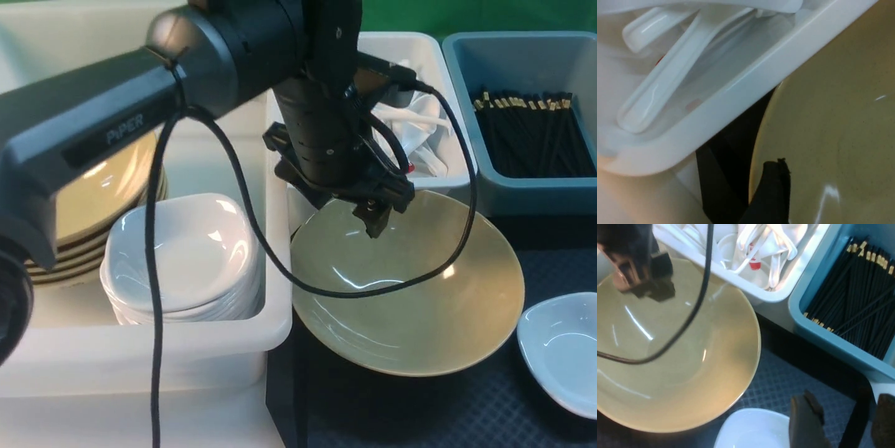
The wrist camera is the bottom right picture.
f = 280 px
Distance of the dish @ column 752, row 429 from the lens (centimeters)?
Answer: around 38.1 cm
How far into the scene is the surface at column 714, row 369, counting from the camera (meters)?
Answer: around 0.395 m
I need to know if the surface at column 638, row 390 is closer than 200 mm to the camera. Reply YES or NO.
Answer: NO
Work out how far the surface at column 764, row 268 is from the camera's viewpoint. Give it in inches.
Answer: around 17.6 in
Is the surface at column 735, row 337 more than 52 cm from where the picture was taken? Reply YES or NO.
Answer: NO
